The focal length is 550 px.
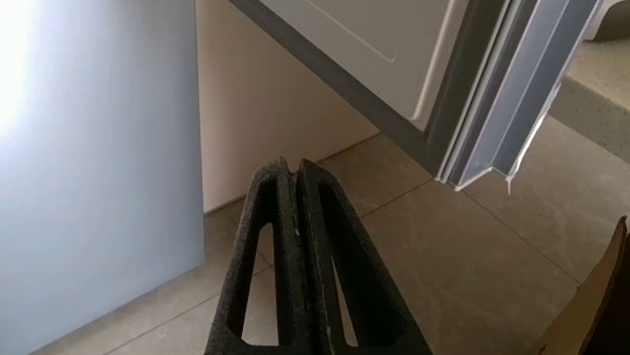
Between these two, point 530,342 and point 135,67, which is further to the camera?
point 530,342

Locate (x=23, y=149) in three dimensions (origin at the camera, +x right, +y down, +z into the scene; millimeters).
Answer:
(-429, -43, 780)

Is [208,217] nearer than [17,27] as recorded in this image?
No

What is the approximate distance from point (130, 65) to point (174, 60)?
0.08 metres

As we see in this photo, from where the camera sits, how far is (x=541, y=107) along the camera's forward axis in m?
0.41

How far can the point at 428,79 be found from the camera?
414 millimetres

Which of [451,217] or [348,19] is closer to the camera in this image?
[348,19]

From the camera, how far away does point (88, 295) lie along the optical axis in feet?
3.50

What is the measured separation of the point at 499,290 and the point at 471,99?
1.04m

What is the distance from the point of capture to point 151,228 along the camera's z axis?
1066mm

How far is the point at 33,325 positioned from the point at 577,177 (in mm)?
1424

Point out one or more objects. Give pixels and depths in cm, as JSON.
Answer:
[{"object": "floor", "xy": [450, 271], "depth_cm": 135.1}]

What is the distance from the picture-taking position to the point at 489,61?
1.210ft

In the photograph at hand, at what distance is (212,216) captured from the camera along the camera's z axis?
137.2cm

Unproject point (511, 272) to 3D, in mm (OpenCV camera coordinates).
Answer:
(456, 222, 1364)

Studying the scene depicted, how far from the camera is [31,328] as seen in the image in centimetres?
101.4

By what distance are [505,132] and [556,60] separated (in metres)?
0.06

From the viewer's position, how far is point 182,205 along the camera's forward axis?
3.563 ft
